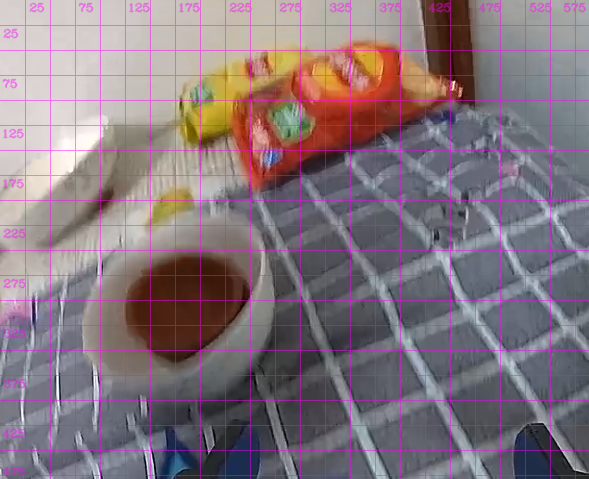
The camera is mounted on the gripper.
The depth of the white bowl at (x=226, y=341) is 20.6 cm.
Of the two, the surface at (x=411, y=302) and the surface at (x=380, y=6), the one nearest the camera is the surface at (x=411, y=302).
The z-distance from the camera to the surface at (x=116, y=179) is 51.2 cm.
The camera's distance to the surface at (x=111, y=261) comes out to 38.3 cm.
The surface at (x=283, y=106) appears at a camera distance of 37.8 cm.
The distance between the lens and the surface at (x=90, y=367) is 30.2 cm.
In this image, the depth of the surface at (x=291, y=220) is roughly 33.9 cm.
